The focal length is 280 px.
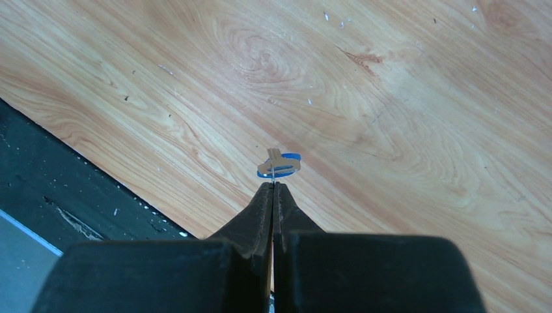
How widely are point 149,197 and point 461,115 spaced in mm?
253

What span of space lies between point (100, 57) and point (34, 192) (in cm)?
16.5

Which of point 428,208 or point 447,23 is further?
point 428,208

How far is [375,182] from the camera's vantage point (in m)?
0.203

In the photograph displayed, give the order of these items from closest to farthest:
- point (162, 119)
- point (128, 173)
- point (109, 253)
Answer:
1. point (109, 253)
2. point (162, 119)
3. point (128, 173)

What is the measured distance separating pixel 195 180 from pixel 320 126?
0.114m

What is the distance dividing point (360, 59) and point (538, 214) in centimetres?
15.8

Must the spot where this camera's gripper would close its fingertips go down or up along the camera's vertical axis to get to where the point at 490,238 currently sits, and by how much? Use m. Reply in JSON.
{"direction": "down", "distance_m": 0.042}

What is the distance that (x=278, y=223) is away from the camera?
90 millimetres

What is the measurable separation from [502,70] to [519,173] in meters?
0.068

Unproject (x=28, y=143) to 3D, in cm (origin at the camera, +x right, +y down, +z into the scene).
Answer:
(-23.2, -1.1, 26.2)

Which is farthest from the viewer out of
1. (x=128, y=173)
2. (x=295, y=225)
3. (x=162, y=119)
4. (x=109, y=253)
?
(x=128, y=173)

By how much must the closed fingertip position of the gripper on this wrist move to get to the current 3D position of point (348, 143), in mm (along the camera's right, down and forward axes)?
(59, -26, 48)

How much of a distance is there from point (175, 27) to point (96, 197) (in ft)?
0.585

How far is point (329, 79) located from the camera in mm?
187

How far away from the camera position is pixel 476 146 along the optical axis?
180 millimetres

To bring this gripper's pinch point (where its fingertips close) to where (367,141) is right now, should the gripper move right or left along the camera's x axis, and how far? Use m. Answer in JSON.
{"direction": "right", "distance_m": 0.072}

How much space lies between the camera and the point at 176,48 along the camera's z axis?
203 mm

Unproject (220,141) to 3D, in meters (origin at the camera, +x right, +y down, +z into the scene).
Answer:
(-0.041, -0.011, 0.219)

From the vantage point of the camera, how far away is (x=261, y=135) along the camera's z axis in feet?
0.691

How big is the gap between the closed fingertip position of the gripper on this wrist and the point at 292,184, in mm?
71

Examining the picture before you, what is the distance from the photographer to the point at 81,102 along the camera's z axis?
0.237 metres

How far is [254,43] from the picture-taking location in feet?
0.624

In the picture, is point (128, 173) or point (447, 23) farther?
point (128, 173)

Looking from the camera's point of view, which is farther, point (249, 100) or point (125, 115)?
point (125, 115)

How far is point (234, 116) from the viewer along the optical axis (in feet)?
0.690

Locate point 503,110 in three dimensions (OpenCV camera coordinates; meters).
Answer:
(0.142, -0.027, 0.170)
